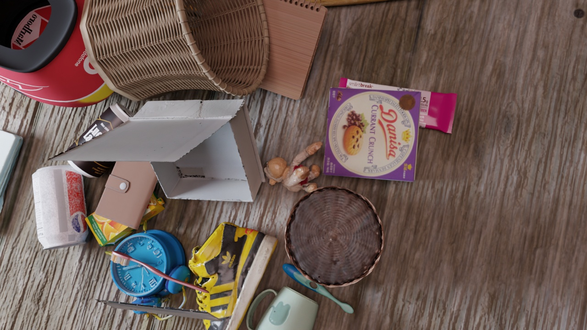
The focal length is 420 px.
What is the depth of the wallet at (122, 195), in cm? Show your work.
Opposite edges: (146, 161), (121, 224)
True size ≈ 11.4 cm
Size in the image = √((146 − 121)² + (224 − 161)²) = 68 px
Distance from the camera = focal length × true size ÷ size in the image = 420 × 11.4 ÷ 68 = 70.4 cm
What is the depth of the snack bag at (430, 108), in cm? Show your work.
Opposite edges: (338, 86), (456, 103)
True size ≈ 20.1 cm
Size in the image = √((456 − 338)² + (103 − 86)²) = 119 px
Distance from the camera = focal length × true size ÷ size in the image = 420 × 20.1 ÷ 119 = 70.9 cm
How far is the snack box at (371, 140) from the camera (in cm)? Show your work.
Opposite edges: (325, 134), (417, 134)
True size ≈ 15.0 cm
Size in the image = 417 − 325 = 92 px
Distance from the camera = focal length × true size ÷ size in the image = 420 × 15.0 ÷ 92 = 68.5 cm
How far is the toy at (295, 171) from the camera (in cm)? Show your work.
Opposite edges: (263, 168), (320, 168)
True size ≈ 9.4 cm
Size in the image = 320 − 263 = 57 px
Distance from the camera = focal length × true size ÷ size in the image = 420 × 9.4 ÷ 57 = 69.3 cm
